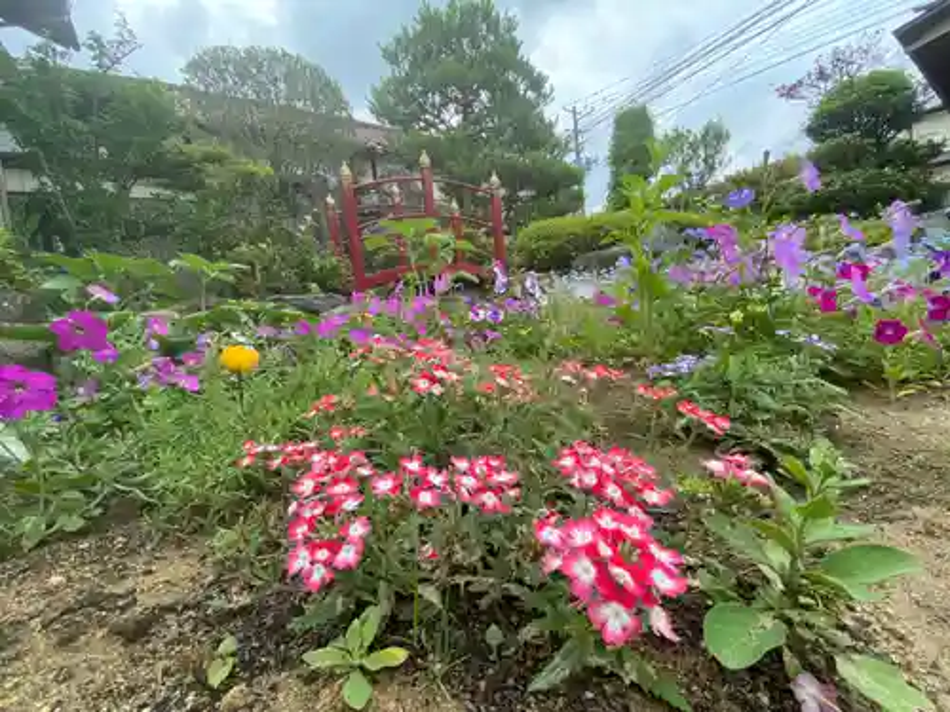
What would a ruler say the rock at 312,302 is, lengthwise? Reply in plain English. The longest visible dimension of the rock at 312,302 is 38 centimetres.
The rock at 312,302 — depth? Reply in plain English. The picture puts the rock at 312,302 at a depth of 309 centimetres.
